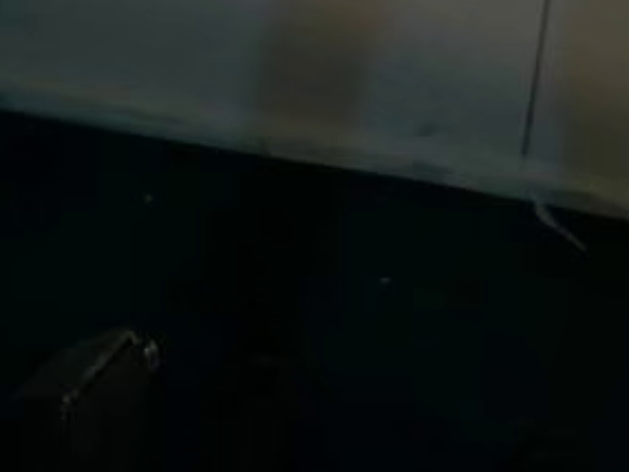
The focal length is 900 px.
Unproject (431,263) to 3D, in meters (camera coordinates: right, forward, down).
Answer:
(0.092, 0.701, 0.022)

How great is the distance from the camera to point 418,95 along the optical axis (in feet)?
2.304

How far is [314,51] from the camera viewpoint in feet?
2.263

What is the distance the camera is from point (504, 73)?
2.352 ft

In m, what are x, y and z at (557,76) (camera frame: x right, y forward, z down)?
(0.197, 0.726, -0.129)

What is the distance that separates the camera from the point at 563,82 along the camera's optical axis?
0.727m

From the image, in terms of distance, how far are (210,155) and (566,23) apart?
0.308m

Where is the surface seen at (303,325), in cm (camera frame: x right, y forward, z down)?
(-0.7, 68.0, 6.7)

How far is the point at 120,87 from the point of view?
2.175 ft

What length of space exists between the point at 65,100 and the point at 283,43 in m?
0.165

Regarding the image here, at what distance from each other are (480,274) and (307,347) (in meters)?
0.148

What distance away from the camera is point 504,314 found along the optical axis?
2.327 feet

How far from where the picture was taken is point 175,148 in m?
0.670

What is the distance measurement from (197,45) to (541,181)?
290mm

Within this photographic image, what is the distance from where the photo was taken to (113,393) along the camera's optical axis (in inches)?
3.86

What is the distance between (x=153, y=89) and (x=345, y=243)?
0.182 metres

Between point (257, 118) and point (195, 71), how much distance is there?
56 mm

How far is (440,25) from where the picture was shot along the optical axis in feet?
2.327
